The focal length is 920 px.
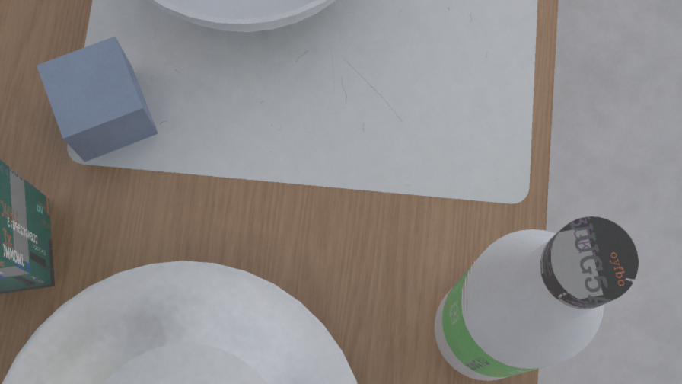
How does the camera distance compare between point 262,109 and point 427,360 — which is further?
point 262,109

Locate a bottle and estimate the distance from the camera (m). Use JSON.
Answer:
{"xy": [534, 298], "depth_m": 0.351}

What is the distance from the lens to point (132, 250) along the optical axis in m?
0.549

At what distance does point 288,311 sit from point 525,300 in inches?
7.44

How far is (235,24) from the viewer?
515mm

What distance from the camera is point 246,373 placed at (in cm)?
52.8

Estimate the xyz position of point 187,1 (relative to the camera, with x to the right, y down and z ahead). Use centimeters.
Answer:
(-9.4, -11.6, 56.6)

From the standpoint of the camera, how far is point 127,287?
1.714 ft

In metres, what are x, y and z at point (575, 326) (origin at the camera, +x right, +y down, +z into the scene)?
(0.094, 0.054, 0.370)

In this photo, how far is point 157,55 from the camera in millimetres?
579

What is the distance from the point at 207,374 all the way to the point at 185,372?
13mm

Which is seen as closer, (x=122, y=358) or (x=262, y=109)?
(x=122, y=358)

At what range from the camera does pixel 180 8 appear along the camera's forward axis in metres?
0.517

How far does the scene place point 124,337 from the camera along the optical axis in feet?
1.731

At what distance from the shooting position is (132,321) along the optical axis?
1.730 feet

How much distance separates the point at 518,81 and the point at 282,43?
0.150 m

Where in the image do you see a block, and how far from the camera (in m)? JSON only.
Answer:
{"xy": [97, 99], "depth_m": 0.521}

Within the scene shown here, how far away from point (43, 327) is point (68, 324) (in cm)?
1.3
